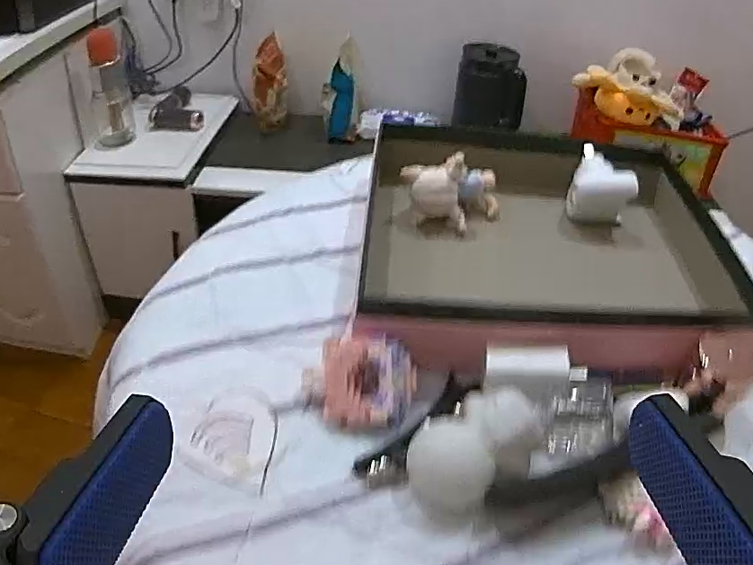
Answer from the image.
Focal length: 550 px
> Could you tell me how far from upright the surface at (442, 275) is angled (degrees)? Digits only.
89
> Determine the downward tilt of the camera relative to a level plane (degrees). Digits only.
42
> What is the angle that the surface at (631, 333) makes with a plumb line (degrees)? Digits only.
6
